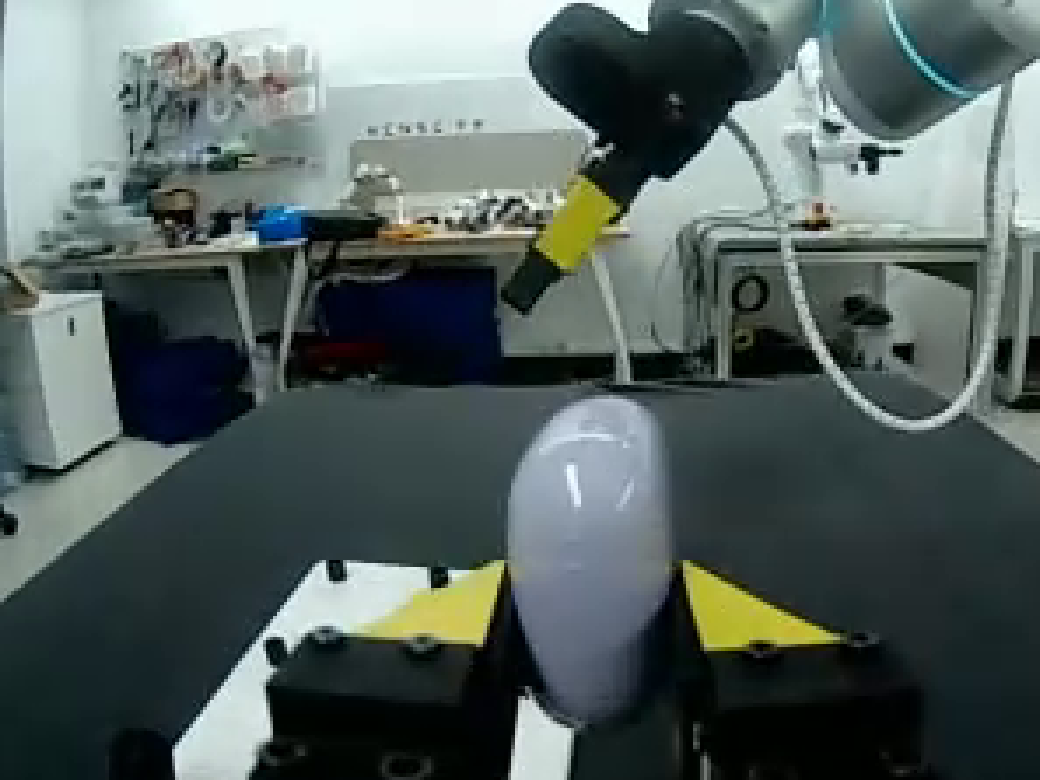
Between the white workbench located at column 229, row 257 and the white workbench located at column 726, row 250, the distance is 184.3 centimeters.
